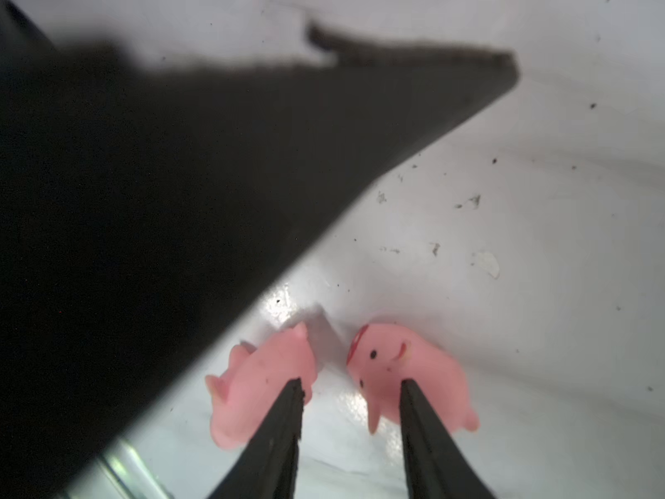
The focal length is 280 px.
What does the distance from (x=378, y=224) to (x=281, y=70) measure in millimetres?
78

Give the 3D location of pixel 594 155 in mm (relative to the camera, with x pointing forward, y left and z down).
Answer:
(105, -106, -36)

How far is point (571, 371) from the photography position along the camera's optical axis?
0.112 metres

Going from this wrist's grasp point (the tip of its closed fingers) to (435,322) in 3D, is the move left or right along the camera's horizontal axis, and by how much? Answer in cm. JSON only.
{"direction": "right", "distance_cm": 4.0}

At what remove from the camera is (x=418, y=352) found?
0.102 metres

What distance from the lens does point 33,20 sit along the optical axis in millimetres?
140

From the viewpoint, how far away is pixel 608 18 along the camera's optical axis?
10.1 cm

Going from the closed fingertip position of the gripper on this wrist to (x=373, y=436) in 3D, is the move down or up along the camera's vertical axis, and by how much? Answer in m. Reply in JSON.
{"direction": "down", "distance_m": 0.031}

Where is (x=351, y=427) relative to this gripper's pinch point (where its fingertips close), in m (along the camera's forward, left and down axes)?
(0.031, -0.004, 0.028)

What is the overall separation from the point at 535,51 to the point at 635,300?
0.103 m

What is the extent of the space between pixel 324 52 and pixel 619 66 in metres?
0.121

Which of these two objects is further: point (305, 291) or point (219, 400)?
point (305, 291)

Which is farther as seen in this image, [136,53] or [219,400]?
[136,53]

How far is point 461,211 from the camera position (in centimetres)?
11.5

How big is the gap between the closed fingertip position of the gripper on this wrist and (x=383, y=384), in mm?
15

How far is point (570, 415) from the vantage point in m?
0.113

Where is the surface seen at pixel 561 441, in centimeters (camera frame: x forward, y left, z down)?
(11.4, -9.5, 7.5)

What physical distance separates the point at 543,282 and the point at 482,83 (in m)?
0.082

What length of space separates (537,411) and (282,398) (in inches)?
4.23

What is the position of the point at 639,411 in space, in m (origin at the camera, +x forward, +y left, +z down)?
(0.109, -0.124, 0.061)

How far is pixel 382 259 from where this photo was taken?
12.1cm

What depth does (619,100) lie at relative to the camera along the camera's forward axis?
0.102m

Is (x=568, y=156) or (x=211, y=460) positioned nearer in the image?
(x=568, y=156)

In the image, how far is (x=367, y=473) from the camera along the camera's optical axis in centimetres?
12.8

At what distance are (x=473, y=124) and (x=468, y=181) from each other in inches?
0.89
